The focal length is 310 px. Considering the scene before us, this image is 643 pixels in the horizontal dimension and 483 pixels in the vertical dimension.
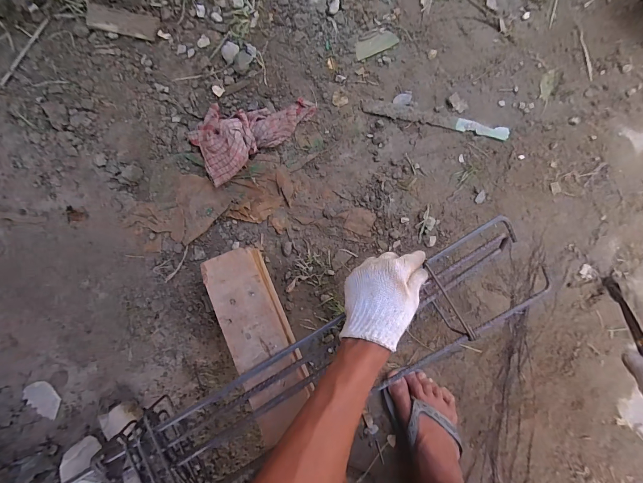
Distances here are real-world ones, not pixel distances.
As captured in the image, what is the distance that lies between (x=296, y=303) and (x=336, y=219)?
0.606 feet

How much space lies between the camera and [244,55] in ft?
2.03

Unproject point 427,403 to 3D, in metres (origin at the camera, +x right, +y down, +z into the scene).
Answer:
(0.183, 0.280, 0.541)

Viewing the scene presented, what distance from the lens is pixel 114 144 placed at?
0.61 m

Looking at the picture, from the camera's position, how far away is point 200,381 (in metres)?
0.58

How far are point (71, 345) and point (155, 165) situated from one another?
37.7cm

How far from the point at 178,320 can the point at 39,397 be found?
278mm

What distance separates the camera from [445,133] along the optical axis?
0.64 metres

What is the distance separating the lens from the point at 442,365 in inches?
23.58

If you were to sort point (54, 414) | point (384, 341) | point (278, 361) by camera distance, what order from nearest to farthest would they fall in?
point (384, 341), point (278, 361), point (54, 414)

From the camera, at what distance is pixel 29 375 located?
1.817ft

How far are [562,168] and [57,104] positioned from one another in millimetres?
1029

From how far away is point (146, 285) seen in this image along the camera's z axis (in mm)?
585

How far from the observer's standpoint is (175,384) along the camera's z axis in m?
0.58

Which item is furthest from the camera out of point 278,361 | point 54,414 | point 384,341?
point 54,414

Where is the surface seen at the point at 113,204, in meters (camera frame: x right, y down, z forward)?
(-0.415, -0.074, 0.600)

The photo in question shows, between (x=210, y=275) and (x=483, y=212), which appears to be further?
(x=483, y=212)

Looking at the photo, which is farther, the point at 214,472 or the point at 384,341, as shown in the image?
the point at 214,472

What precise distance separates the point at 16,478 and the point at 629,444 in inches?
42.75

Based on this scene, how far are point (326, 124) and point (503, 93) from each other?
1.250ft

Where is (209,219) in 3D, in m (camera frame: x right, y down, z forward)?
(-0.217, -0.043, 0.590)

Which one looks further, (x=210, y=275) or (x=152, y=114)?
(x=152, y=114)

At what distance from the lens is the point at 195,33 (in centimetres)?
62.9
